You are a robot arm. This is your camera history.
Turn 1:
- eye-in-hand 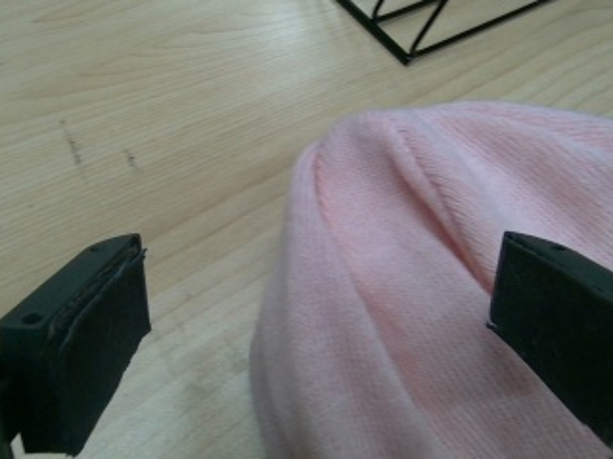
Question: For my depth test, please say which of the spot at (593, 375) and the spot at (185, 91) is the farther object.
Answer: The spot at (185, 91)

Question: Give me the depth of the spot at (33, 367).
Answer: Approximately 5.8 centimetres

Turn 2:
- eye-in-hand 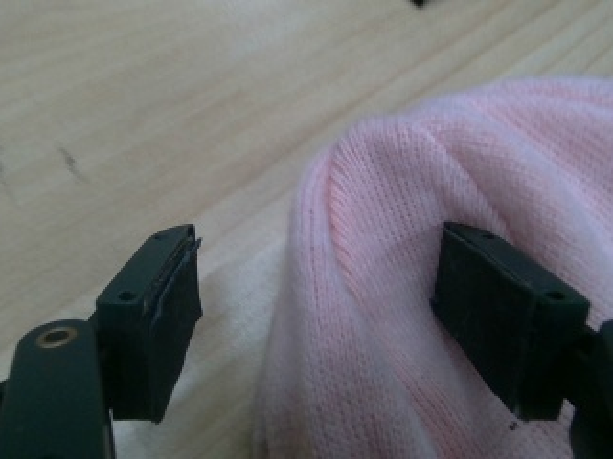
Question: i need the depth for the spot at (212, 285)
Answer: Approximately 12.4 centimetres

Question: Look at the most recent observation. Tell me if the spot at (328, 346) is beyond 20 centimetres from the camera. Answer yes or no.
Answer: No

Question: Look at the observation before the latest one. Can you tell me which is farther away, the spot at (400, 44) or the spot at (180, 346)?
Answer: The spot at (400, 44)

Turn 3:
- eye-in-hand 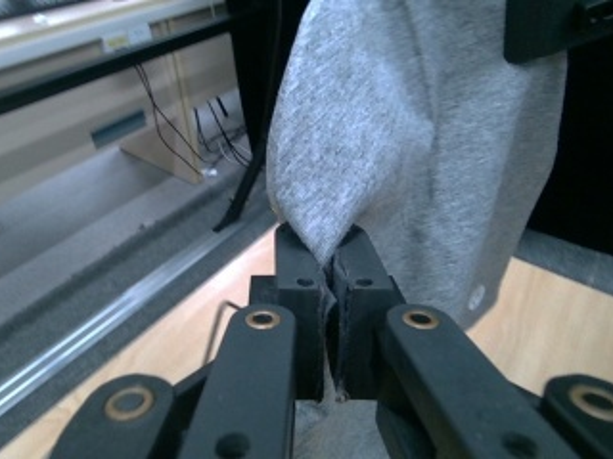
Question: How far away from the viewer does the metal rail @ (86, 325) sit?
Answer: Approximately 118.7 centimetres

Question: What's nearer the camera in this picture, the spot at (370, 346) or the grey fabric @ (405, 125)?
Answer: The spot at (370, 346)

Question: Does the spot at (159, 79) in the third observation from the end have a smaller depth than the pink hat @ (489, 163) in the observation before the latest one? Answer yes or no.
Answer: No

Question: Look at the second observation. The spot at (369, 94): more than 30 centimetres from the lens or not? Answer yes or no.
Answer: No

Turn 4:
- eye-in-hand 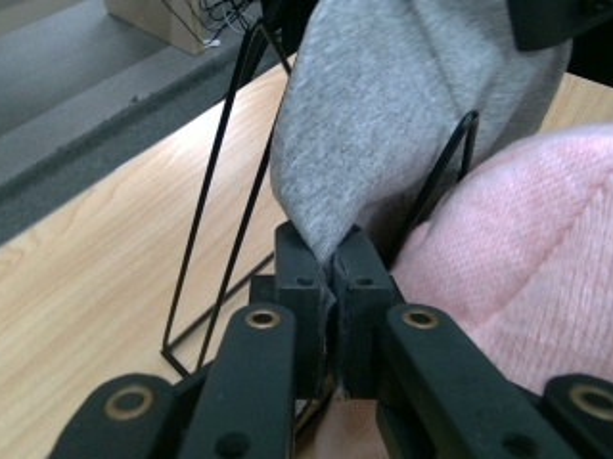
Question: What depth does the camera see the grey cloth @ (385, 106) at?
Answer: Approximately 10.8 centimetres

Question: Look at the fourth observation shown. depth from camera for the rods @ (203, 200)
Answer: Approximately 20.1 centimetres

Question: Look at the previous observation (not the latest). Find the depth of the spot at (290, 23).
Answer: Approximately 133.5 centimetres

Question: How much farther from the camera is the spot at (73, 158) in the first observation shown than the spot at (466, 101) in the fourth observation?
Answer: 5.1 centimetres

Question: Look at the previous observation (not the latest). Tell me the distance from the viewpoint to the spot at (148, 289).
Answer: Approximately 130.0 centimetres

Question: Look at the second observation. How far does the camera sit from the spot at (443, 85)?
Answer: Approximately 15.8 centimetres

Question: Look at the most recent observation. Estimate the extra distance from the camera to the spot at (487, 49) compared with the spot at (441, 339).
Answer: Approximately 6.8 centimetres

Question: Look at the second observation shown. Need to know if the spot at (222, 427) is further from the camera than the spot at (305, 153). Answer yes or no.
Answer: No

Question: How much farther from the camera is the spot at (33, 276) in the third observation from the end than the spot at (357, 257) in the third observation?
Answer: 2.5 centimetres

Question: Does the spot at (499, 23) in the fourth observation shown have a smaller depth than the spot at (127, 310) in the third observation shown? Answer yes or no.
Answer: Yes

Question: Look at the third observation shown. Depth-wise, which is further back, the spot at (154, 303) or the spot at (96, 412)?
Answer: The spot at (154, 303)

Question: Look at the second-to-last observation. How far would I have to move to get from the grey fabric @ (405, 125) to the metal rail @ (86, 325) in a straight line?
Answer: Approximately 130.2 centimetres

